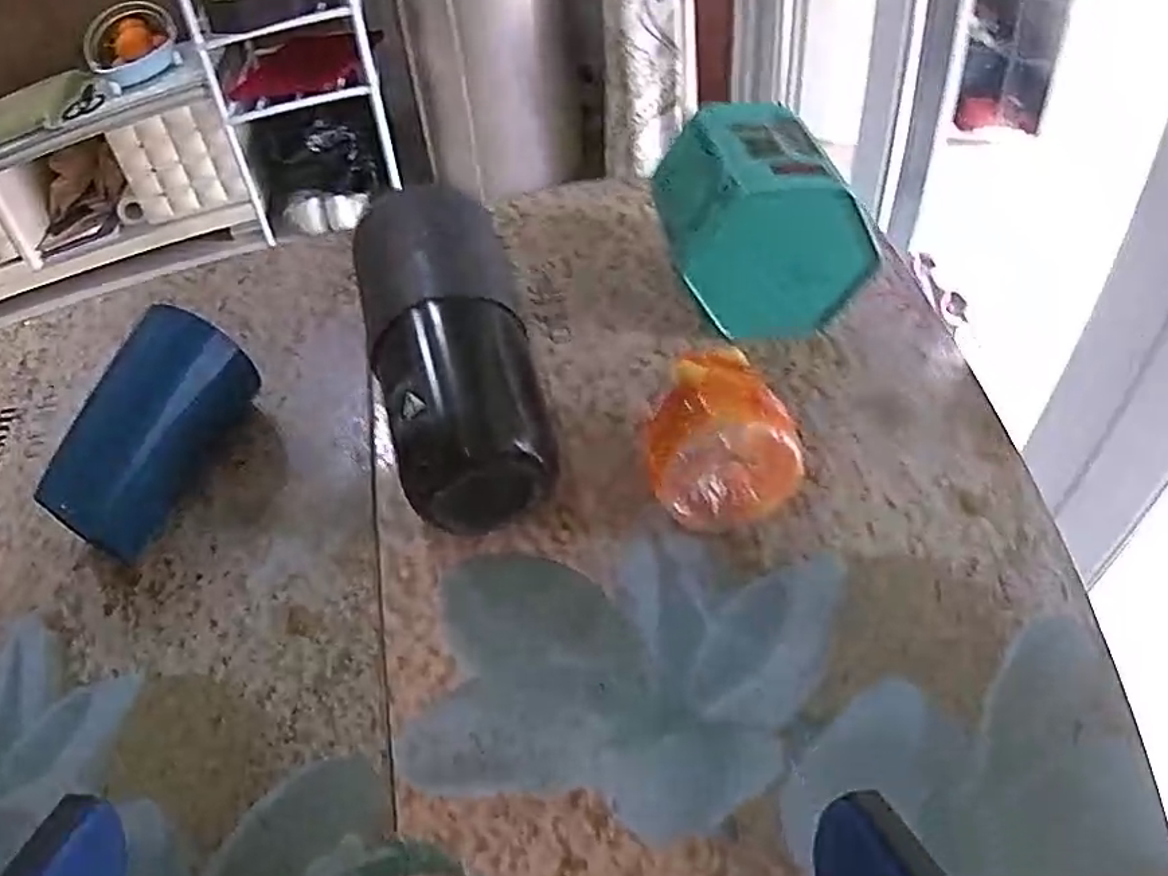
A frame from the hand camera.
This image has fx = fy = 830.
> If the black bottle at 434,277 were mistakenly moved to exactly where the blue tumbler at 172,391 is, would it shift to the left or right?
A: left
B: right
A
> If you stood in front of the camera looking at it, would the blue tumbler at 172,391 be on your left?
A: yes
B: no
B
